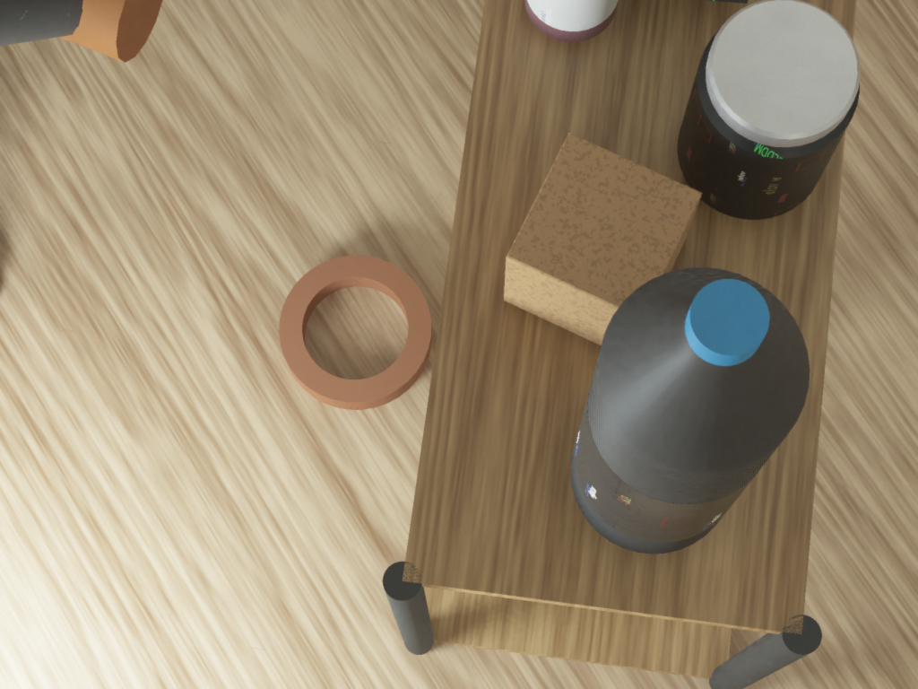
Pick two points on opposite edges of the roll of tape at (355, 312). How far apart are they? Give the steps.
Real span: about 11.2 cm
Edge pixels: (355, 256), (355, 409)
Apparent span = 409 - 256 = 153 px
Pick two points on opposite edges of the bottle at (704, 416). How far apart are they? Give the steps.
Real span: about 8.7 cm
Edge pixels: (590, 386), (784, 438)
Apparent span = sqrt((784 - 590)^2 + (438 - 386)^2) = 201 px
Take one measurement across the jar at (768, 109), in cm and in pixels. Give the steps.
Real span: about 8.0 cm
Edge pixels: (696, 73), (837, 144)
Apparent span = sqrt((837 - 696)^2 + (144 - 73)^2) = 158 px
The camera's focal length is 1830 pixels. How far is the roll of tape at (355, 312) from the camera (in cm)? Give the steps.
Distance = focal length * real span / apparent span = 1830 * 11.2 / 153 = 134.0 cm
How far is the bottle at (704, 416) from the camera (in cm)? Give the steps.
Distance = focal length * real span / apparent span = 1830 * 8.7 / 201 = 79.2 cm
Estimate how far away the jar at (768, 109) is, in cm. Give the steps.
Distance = focal length * real span / apparent span = 1830 * 8.0 / 158 = 92.7 cm
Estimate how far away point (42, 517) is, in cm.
130.0
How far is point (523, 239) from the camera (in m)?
0.940
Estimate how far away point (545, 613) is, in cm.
126.8
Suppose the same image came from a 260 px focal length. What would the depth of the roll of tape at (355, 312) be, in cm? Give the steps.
Distance = focal length * real span / apparent span = 260 * 11.2 / 153 = 19.0 cm
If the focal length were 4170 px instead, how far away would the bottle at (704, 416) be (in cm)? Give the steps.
Distance = focal length * real span / apparent span = 4170 * 8.7 / 201 = 180.5 cm
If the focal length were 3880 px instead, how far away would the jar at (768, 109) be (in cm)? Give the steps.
Distance = focal length * real span / apparent span = 3880 * 8.0 / 158 = 196.5 cm
